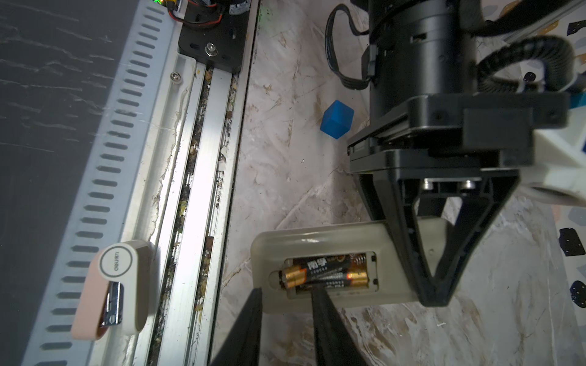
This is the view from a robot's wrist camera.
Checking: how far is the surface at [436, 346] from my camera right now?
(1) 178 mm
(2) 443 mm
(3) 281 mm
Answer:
3
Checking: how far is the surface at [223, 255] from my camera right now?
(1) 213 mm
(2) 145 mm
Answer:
1
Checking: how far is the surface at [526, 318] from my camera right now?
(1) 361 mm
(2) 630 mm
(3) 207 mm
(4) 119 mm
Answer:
1
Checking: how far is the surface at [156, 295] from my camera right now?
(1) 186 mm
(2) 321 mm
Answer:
1
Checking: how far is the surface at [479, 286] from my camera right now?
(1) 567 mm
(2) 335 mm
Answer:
2
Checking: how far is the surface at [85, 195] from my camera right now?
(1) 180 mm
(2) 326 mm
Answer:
1
